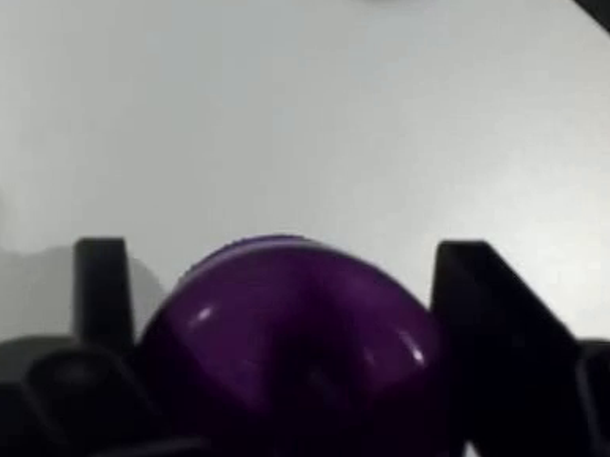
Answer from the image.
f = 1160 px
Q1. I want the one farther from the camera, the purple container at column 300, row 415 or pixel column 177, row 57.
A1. pixel column 177, row 57

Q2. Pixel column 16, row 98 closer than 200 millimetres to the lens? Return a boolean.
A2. false

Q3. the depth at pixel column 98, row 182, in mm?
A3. 307 millimetres

